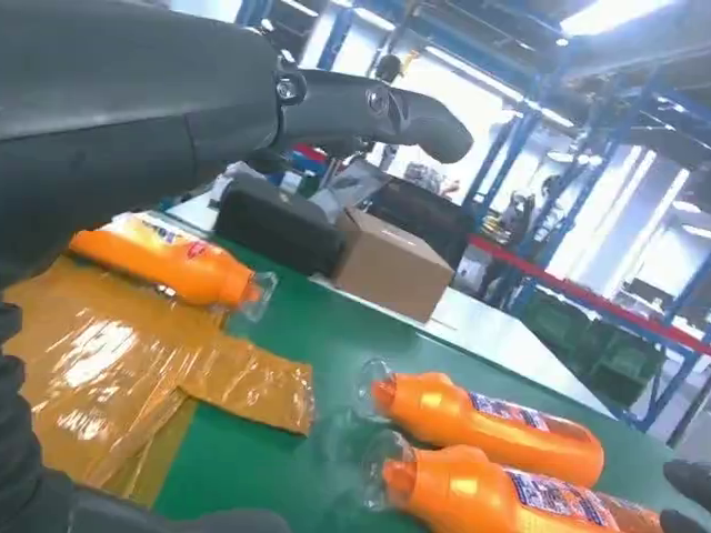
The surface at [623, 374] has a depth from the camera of 2.525 metres.
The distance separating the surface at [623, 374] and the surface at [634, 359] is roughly 0.104 metres.
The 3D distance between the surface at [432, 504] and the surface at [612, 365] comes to 2.581 metres.
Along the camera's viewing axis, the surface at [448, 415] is 0.492 metres out.
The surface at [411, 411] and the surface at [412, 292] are 0.465 metres apart.
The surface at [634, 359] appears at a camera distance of 2.529 metres.
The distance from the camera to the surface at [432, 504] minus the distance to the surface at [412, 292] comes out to -0.581 metres.
